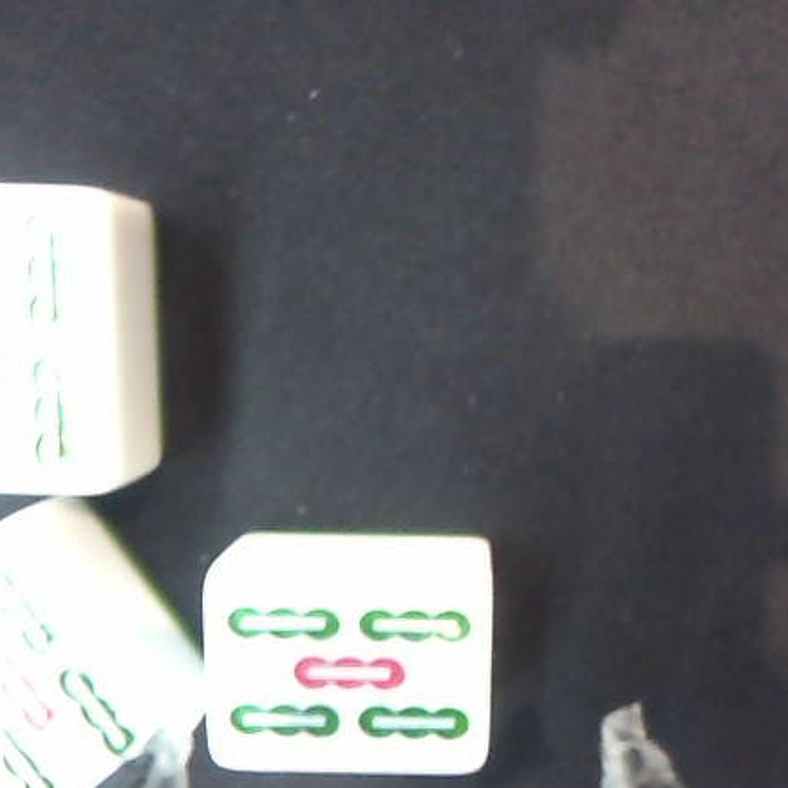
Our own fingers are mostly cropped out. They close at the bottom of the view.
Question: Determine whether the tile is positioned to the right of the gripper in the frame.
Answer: nope

